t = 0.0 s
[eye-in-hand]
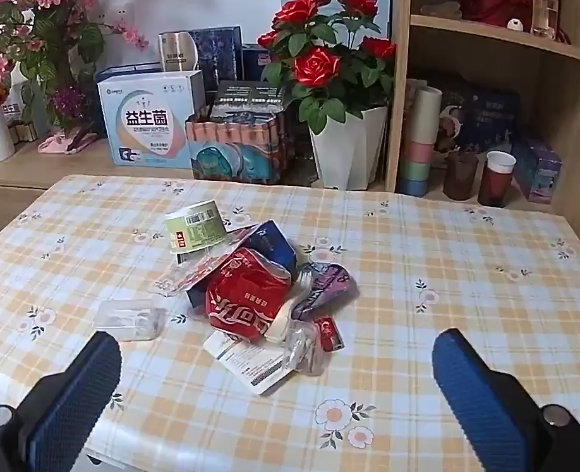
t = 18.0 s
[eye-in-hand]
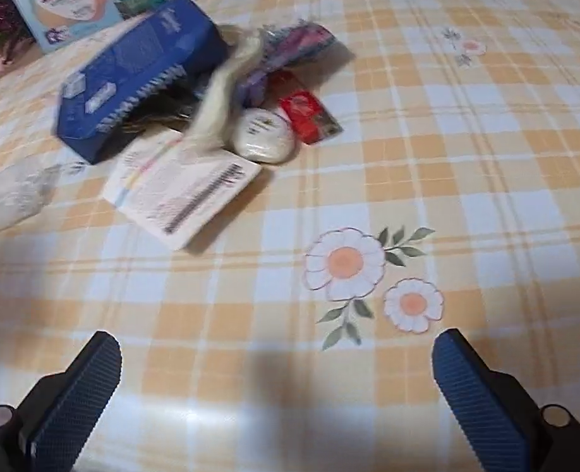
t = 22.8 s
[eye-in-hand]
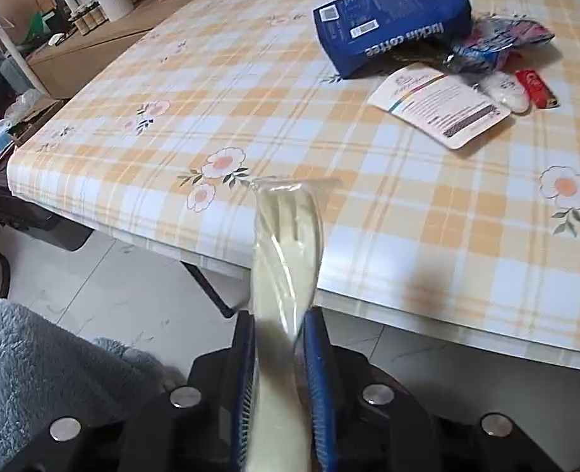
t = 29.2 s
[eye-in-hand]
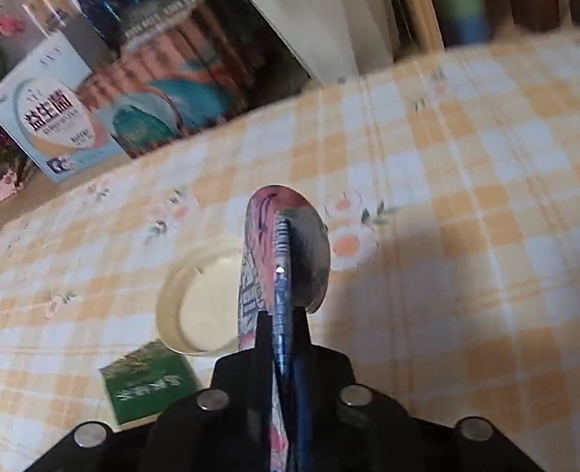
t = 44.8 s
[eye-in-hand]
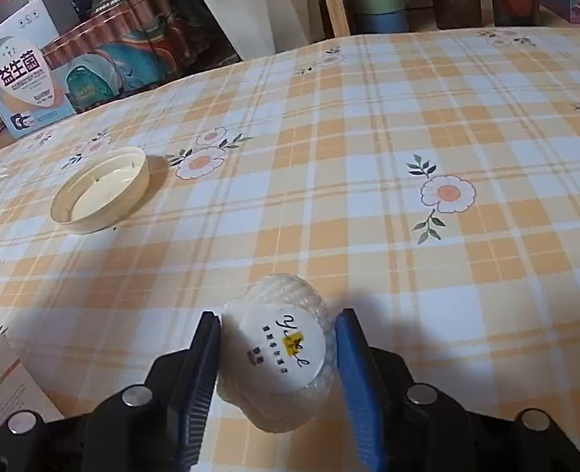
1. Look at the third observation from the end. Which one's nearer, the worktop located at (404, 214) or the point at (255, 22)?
The worktop located at (404, 214)
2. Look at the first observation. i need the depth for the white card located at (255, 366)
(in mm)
Approximately 419 millimeters
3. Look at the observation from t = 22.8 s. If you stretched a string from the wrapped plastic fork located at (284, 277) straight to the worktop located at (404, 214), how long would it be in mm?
Approximately 128 millimeters
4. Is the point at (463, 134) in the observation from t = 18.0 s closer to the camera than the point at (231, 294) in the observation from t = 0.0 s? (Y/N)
Y
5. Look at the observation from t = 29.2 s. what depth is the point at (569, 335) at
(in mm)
Approximately 152 millimeters
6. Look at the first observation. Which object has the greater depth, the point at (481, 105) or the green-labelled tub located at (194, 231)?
The point at (481, 105)
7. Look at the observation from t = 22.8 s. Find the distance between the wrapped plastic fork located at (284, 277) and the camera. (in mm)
Approximately 136 millimeters
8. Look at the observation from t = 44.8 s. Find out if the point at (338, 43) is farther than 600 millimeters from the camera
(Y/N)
N
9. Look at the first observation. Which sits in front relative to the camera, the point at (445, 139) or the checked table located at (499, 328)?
The checked table located at (499, 328)
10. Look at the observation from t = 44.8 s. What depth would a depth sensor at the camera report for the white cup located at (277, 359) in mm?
Approximately 114 millimeters
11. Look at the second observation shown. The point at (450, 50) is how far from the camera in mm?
Approximately 274 millimeters
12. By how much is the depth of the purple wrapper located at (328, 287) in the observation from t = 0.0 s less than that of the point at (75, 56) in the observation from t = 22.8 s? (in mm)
656 millimeters
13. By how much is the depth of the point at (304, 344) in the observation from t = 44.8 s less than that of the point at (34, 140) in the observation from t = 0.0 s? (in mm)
1083 millimeters
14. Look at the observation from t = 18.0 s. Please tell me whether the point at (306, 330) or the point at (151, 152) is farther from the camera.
The point at (151, 152)
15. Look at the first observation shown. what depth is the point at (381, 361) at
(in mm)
Approximately 437 millimeters
